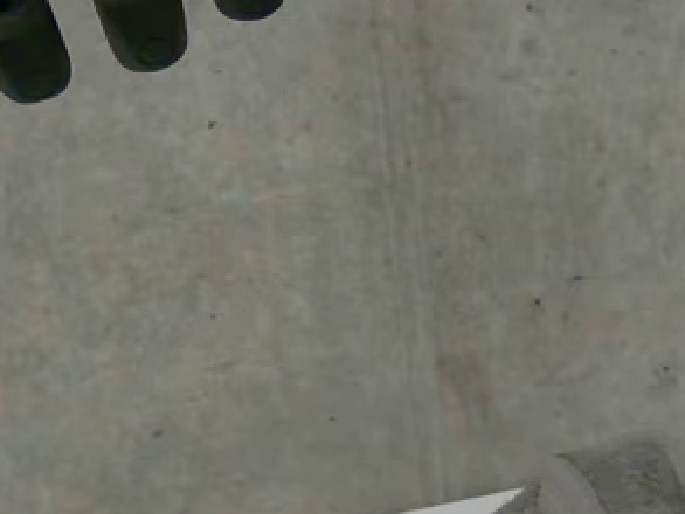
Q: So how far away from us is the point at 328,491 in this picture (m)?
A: 0.718
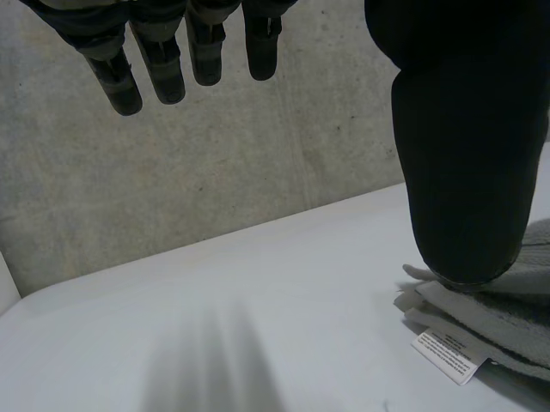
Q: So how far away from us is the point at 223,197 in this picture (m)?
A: 0.674
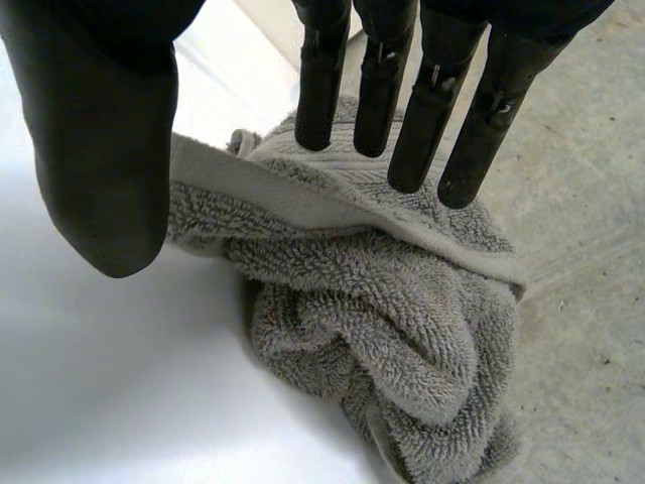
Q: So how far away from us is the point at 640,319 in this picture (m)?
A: 0.401
